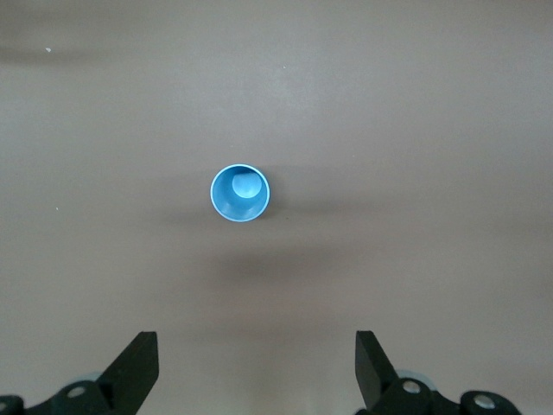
The blue cup at column 240, row 194 lies roughly 40 cm from the fingertips.
